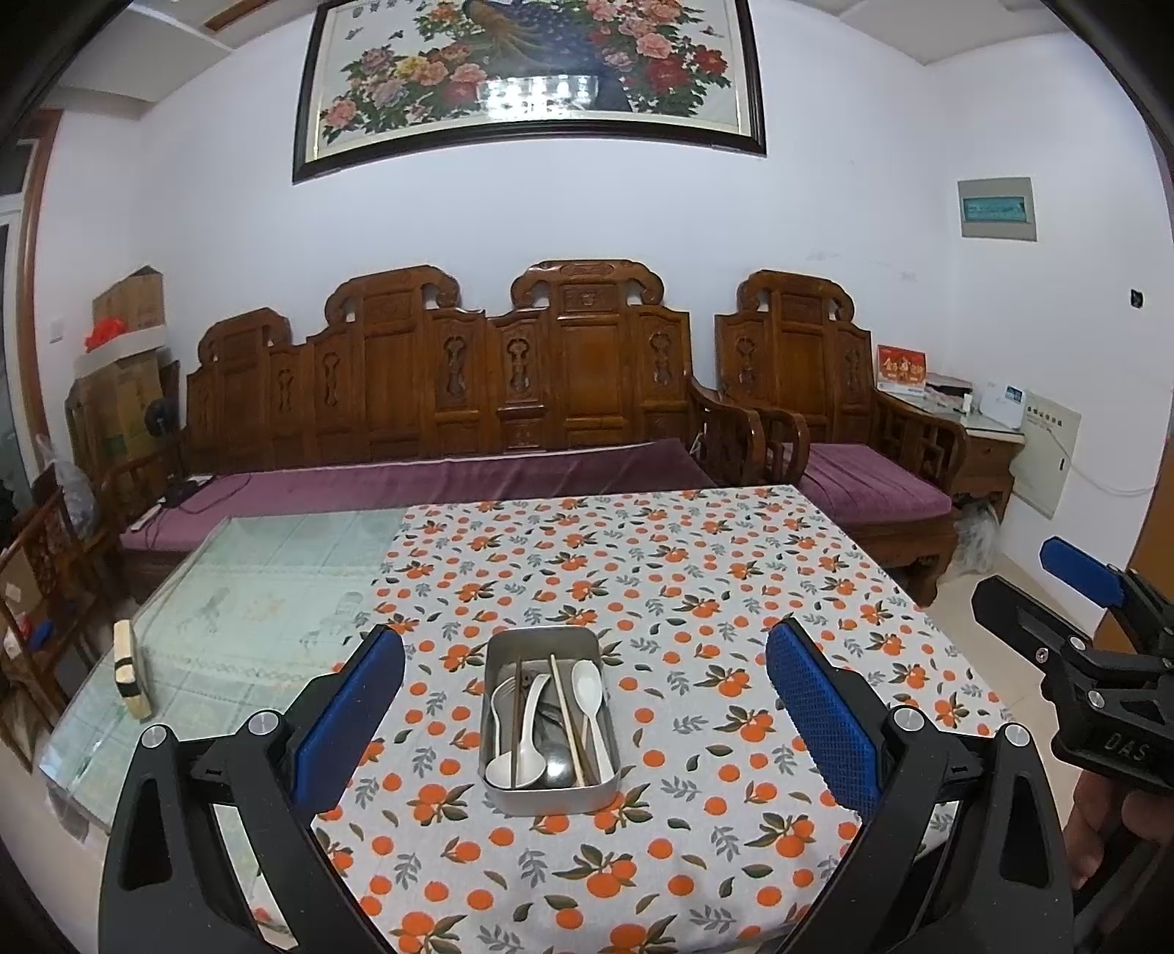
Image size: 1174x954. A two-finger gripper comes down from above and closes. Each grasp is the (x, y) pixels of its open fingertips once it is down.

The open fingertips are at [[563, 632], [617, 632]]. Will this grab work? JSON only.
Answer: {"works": false, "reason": "misses"}

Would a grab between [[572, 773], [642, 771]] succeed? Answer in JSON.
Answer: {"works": false, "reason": "off_balance"}

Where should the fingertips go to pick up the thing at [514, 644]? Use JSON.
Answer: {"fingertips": [[553, 726], [621, 721]]}

